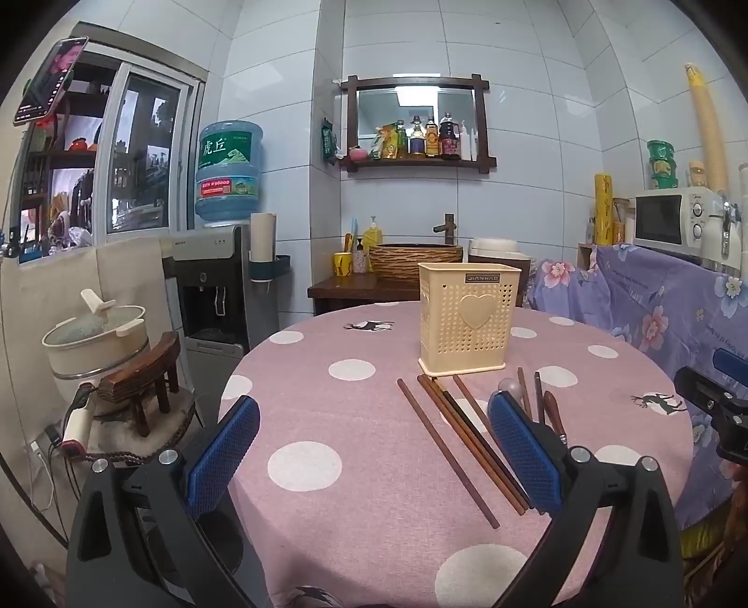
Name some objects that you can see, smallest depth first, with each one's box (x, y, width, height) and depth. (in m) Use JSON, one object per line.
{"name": "wooden chopstick", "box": [433, 379, 97, 130], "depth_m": 0.222}
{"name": "wooden chopstick", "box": [543, 390, 25, 55], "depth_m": 0.291}
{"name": "wooden chopstick", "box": [417, 375, 109, 140], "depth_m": 0.335}
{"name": "beige plastic utensil holder", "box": [418, 263, 102, 113], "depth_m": 0.375}
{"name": "black water dispenser", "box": [172, 223, 118, 202], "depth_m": 0.905}
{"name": "brown woven basin", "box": [369, 244, 94, 40], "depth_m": 1.019}
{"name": "wood framed mirror", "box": [340, 74, 156, 100], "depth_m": 1.231}
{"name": "yellow cup", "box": [333, 252, 19, 24], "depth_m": 1.296}

